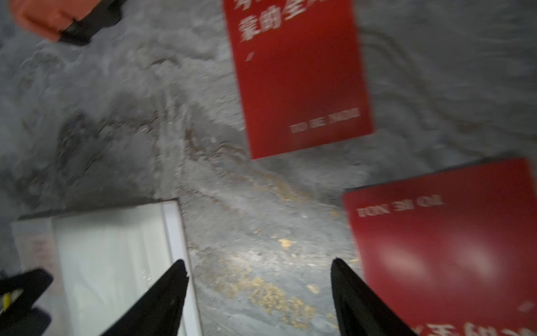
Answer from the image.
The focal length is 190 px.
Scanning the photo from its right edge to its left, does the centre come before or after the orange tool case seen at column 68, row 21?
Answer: before
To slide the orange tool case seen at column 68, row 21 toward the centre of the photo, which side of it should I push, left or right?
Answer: left
